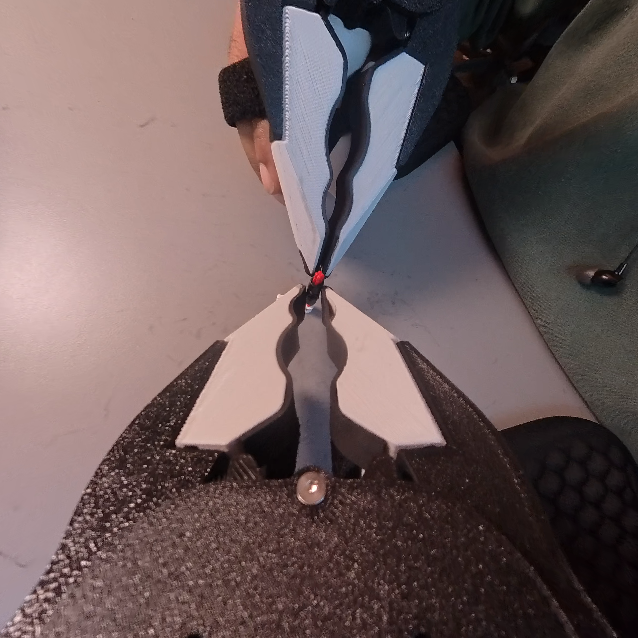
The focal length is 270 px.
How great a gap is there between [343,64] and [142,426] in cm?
14.5

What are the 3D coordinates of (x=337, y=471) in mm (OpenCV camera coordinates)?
(10, 85, 150)

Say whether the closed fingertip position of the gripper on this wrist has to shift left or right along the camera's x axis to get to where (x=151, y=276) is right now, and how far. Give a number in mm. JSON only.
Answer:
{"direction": "left", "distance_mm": 97}

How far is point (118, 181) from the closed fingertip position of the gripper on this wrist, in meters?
0.145

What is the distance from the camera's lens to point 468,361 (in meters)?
0.195

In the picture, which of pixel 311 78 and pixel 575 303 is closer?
pixel 311 78

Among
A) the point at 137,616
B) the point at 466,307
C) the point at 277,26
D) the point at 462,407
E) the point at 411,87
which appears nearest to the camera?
the point at 137,616

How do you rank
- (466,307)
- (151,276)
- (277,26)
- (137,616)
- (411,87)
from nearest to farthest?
(137,616) < (277,26) < (411,87) < (151,276) < (466,307)

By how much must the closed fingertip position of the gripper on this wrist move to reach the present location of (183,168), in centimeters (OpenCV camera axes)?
(-9.2, -8.7, 2.8)

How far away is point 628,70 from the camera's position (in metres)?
0.161

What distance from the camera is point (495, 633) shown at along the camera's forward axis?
0.037 m

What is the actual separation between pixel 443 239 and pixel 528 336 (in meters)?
0.105

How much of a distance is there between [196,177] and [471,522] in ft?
0.717

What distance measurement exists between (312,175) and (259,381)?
94mm

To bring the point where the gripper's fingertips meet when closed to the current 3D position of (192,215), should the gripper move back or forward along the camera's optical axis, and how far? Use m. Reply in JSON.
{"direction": "forward", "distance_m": 0.021}

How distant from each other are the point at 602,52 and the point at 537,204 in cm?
9.4

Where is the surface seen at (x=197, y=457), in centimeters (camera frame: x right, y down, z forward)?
(-2.8, 3.2, 6.1)

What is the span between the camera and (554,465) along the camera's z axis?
0.165 meters

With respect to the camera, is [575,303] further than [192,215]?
Yes

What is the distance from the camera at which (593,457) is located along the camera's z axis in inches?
6.84

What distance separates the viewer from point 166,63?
20.3cm

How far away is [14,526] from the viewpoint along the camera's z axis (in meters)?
0.112

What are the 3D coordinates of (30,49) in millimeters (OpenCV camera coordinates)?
(-191, -178, 177)

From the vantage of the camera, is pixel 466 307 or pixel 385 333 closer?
pixel 385 333

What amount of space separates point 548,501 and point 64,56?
42.0cm

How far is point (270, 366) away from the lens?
86 millimetres

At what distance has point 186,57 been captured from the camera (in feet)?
0.688
